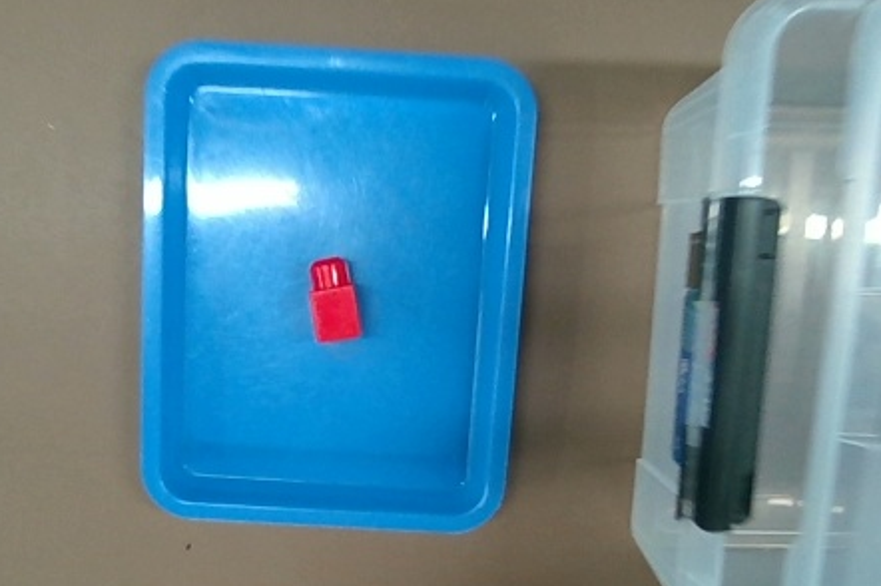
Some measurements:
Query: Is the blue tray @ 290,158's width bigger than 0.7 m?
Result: No.
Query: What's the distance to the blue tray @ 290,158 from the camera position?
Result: 0.557 m.
